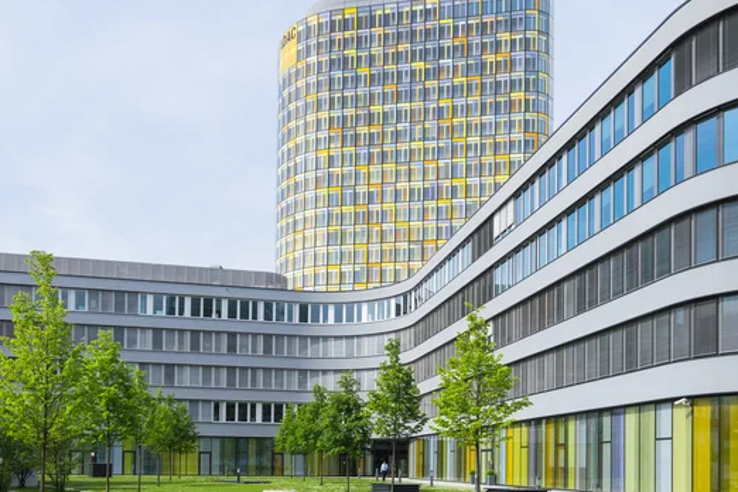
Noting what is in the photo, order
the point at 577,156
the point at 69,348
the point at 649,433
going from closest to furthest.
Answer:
the point at 69,348 → the point at 649,433 → the point at 577,156

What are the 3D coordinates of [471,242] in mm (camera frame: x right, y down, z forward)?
(7224, -250, 78486)

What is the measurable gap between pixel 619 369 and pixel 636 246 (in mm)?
5432

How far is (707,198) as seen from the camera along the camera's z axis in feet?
131

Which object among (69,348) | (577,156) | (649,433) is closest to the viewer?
(69,348)

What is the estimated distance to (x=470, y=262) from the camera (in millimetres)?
78500

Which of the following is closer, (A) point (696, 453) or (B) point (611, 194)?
(A) point (696, 453)

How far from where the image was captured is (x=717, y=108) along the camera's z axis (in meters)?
40.1

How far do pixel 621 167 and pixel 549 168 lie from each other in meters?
12.1

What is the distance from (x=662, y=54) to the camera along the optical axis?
44125 mm

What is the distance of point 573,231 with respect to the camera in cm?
5503

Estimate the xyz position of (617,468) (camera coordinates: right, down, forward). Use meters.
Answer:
(10.62, 9.53, 47.79)

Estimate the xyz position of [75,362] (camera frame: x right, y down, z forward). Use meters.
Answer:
(-9.74, 3.87, 36.95)

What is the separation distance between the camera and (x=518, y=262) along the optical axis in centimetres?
6582

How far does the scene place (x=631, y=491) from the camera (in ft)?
151

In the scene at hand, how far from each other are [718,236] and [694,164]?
10.1 feet

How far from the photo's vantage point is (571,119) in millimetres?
55848

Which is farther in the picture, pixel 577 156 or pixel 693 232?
pixel 577 156

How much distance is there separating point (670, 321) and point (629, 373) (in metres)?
4.53

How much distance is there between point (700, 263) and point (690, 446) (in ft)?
21.9

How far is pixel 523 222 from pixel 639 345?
19894 mm

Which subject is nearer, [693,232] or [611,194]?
[693,232]

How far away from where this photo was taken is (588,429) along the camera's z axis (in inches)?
2044
